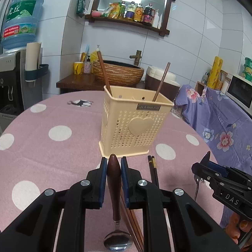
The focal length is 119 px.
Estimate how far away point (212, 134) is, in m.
0.732
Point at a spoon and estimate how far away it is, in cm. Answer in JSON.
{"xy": [115, 186], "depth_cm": 11.3}
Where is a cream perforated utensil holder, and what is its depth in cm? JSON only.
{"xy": [133, 124], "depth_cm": 22.8}
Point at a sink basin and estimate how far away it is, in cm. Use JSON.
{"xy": [119, 70], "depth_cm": 65.8}
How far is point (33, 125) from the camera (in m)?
0.318
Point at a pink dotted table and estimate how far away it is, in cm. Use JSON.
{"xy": [45, 151], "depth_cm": 25.7}
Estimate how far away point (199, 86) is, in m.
0.995
